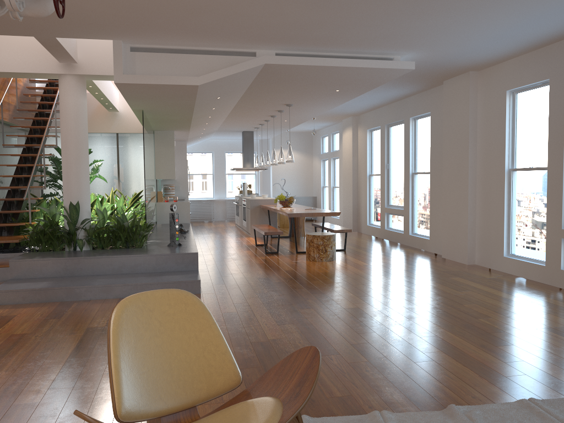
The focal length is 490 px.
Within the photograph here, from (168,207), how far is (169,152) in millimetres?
1125

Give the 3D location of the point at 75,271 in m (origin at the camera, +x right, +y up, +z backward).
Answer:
(-2.38, -0.69, -5.63)

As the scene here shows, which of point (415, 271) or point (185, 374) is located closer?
point (185, 374)

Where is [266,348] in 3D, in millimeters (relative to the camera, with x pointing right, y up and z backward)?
(-111, -1000, -3568)

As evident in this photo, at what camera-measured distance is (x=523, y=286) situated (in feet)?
18.1

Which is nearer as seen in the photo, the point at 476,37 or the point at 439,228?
the point at 476,37

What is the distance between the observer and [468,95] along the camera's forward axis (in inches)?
268

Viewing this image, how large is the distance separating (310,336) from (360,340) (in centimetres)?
39

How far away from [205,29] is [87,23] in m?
1.09

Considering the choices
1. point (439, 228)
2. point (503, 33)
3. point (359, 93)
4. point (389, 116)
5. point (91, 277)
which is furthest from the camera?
point (389, 116)

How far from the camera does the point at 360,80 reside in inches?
252

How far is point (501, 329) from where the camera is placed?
3.95 m

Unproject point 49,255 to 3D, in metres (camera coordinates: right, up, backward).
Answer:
(-2.74, -0.52, -5.76)

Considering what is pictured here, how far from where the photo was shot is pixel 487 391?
2.80 meters

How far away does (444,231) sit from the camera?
24.7 ft

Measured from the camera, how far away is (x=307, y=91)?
713 centimetres

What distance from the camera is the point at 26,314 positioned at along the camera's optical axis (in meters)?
4.56

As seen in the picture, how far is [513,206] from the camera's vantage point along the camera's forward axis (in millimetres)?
6251

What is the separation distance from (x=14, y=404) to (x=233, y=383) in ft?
4.77

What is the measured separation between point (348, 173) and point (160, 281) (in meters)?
7.26

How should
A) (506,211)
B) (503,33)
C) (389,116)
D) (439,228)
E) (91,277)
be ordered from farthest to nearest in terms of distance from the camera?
(389,116) > (439,228) > (506,211) > (91,277) > (503,33)

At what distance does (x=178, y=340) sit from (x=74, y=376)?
1.39 m

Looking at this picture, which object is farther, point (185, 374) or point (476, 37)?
point (476, 37)
